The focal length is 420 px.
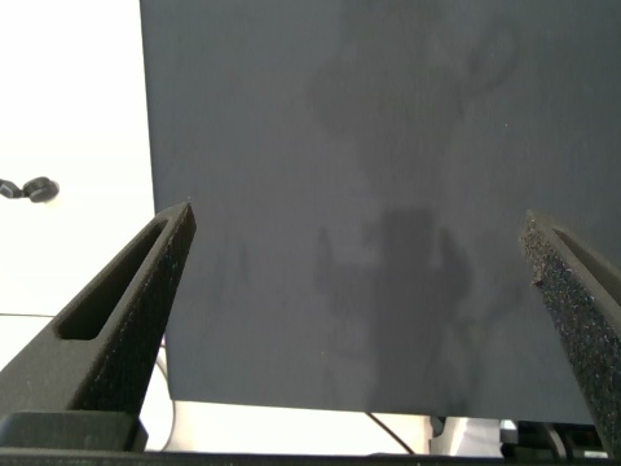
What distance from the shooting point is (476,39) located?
34.0 cm

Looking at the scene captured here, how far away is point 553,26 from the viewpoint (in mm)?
327

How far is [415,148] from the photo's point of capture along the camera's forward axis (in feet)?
1.17

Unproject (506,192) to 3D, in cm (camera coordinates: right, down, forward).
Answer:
(16.3, -3.4, 34.4)

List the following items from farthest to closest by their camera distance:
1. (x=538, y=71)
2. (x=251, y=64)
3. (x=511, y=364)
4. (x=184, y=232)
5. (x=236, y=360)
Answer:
(x=236, y=360), (x=251, y=64), (x=511, y=364), (x=538, y=71), (x=184, y=232)

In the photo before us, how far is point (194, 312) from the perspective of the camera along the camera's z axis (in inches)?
16.28

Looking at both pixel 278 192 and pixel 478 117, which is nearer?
pixel 478 117

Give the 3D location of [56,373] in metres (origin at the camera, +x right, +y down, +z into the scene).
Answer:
(-0.043, 0.024, 0.072)

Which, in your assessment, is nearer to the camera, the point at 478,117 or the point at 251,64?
the point at 478,117

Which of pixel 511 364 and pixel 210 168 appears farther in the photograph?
pixel 210 168

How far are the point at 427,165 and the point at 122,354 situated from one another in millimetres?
318

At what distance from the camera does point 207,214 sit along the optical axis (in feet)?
1.32

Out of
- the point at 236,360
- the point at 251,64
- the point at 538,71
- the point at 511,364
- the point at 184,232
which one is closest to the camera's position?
the point at 184,232

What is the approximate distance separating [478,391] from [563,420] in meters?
0.07

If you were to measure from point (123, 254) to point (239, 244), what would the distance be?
0.988 ft

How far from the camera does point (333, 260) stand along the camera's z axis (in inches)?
14.97

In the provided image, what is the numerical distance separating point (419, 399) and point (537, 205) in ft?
0.65

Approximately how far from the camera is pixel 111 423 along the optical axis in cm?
6.5

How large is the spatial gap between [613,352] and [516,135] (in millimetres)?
300

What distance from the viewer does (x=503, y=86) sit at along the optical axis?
1.110ft

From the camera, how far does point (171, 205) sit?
0.41m

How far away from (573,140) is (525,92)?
0.05 m

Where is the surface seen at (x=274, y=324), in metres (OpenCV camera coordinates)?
(-0.033, 0.086, 0.397)
